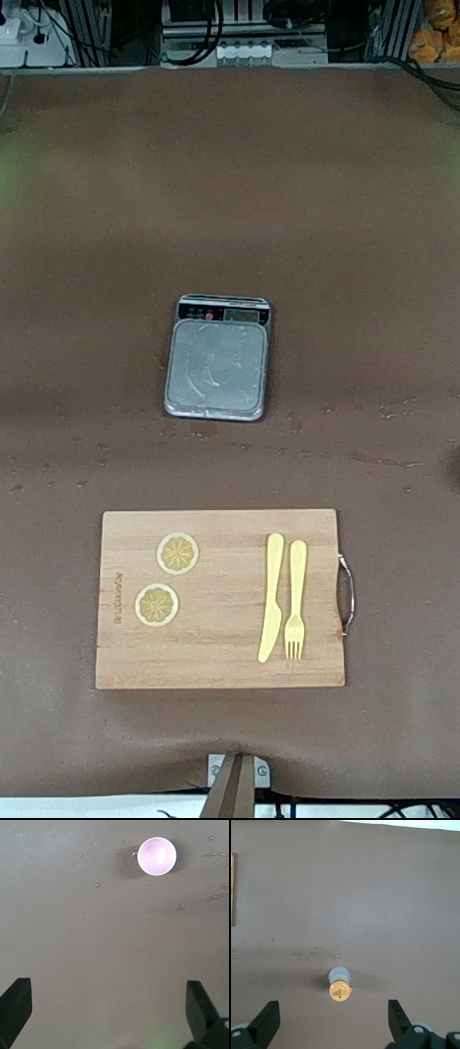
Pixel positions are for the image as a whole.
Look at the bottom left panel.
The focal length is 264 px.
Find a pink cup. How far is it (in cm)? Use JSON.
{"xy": [157, 856], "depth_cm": 59.5}
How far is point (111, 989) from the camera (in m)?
0.676
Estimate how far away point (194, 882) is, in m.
0.621
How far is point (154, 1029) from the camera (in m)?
0.694
